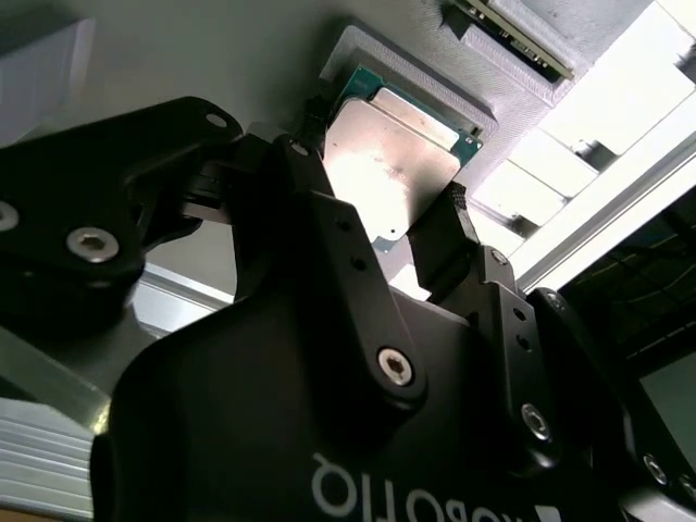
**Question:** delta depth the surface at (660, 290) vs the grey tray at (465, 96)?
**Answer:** 1078 millimetres

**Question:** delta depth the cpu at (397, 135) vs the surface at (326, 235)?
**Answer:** 54 millimetres

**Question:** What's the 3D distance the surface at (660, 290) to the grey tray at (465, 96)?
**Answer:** 1388 millimetres

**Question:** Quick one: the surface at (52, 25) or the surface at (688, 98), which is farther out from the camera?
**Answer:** the surface at (688, 98)

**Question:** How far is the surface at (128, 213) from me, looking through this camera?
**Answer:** 73 millimetres

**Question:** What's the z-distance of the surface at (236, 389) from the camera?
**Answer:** 63 millimetres

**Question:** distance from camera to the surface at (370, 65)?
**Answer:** 131 millimetres

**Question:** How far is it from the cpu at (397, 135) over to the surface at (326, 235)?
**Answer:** 68 millimetres

